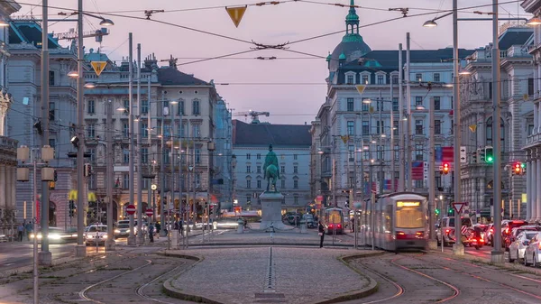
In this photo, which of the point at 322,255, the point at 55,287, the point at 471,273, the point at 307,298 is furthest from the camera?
the point at 322,255

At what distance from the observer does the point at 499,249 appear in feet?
145

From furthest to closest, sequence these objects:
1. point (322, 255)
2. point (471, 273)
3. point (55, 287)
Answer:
1. point (322, 255)
2. point (471, 273)
3. point (55, 287)

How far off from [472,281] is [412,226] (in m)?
25.7

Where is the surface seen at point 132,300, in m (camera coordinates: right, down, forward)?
(-3.14, 3.37, 25.25)

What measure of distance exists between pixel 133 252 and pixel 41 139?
18.7m

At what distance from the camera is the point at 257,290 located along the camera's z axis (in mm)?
26547

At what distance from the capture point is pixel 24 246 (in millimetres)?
72188

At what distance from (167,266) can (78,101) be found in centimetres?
1083

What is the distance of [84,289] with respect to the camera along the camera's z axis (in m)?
29.4

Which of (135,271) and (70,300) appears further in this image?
(135,271)

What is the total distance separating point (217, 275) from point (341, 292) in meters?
7.82

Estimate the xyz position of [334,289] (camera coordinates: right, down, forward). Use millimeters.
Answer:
(1587, 3374, 27422)

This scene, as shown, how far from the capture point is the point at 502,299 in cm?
2486

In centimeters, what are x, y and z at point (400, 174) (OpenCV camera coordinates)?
(871, 151, 7450)

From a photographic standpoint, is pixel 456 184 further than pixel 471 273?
Yes

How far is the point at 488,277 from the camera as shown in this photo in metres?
34.6

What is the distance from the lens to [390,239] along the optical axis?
58.2 meters

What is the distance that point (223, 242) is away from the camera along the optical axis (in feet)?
243

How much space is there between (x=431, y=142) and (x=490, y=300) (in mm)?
40512

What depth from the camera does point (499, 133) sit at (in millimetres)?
44188

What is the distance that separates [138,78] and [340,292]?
52529mm

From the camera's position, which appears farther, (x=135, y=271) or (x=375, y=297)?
(x=135, y=271)
